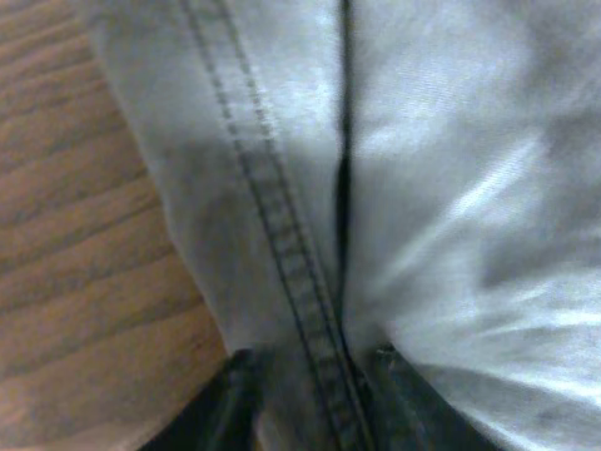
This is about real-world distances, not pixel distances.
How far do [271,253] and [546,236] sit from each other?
0.270 feet

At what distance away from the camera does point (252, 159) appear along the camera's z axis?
104 mm

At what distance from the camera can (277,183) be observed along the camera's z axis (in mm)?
105

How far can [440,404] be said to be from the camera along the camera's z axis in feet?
0.21

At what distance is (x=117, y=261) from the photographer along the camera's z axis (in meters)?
0.10

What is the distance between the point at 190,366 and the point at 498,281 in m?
0.09

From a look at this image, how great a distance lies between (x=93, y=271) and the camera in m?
0.10

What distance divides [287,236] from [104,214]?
46 mm

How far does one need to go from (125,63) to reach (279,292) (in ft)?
0.23

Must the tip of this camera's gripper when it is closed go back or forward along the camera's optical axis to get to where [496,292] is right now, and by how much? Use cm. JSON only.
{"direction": "forward", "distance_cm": 2.0}

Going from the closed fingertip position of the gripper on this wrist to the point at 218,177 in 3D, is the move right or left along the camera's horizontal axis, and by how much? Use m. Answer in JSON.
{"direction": "left", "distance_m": 0.024}

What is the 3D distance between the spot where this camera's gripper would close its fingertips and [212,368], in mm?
28

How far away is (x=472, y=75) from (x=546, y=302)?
7.0cm

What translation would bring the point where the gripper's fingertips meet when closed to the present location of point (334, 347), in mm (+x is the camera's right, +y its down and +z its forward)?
(6, -2, 10)

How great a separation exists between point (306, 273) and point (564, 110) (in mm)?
93

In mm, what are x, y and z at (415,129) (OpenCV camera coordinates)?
(33, -27, 114)

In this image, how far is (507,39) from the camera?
0.12 meters

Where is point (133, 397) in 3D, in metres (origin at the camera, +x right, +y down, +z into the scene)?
(-0.042, 0.043, 0.104)

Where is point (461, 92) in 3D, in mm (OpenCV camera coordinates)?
(47, -39, 116)

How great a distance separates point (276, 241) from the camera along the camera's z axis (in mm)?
104

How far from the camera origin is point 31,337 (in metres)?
0.10

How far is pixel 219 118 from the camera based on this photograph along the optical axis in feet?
0.34
